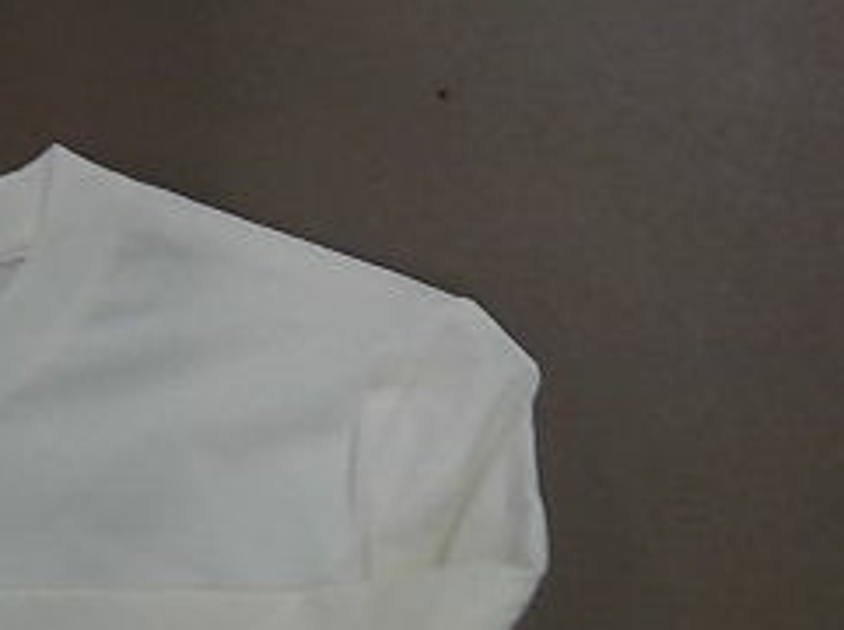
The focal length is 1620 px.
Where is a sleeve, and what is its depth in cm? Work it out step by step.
Position in the image: (446, 428)
Endpoints: (358, 437), (534, 437)
Size in pixels = 534 − 358 = 176 px
True size ≈ 5.2 cm
Distance from the camera = focal length × true size ÷ size in pixels = 1620 × 5.2 ÷ 176 = 47.9 cm
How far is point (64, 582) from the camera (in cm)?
47.5
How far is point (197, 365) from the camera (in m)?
0.489
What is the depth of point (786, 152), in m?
0.503
